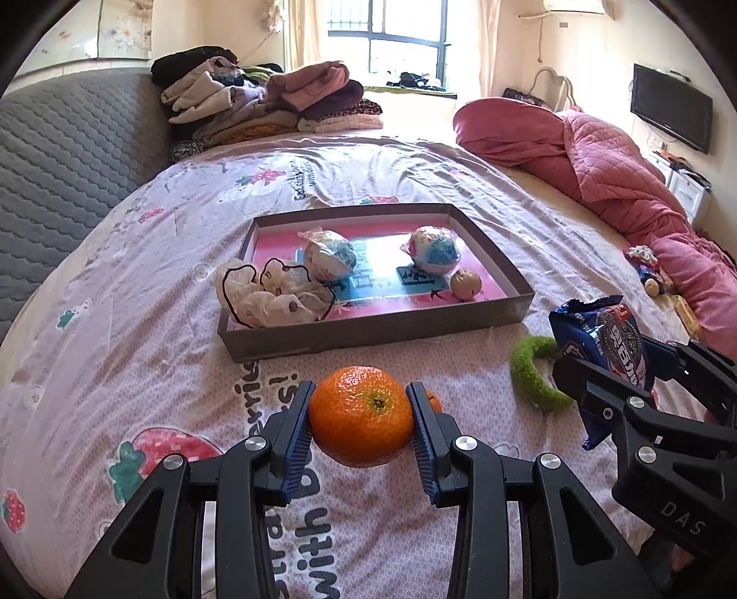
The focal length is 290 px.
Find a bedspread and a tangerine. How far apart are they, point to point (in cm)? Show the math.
Bedspread: at (126, 375), depth ~ 20.7 cm
Tangerine: at (362, 421), depth ~ 9.0 cm
Difference across the image ~ 23.9 cm
Depth difference = 20.7 - 9.0 = 11.7 cm
Straight-line distance = sqrt(difference across the image**2 + depth difference**2) = sqrt(23.9**2 + 11.7**2) = 26.6 cm
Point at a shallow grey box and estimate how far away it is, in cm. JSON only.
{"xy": [247, 344], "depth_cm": 22.4}
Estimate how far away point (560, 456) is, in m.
0.17
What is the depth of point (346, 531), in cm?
14.0
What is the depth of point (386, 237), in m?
0.38
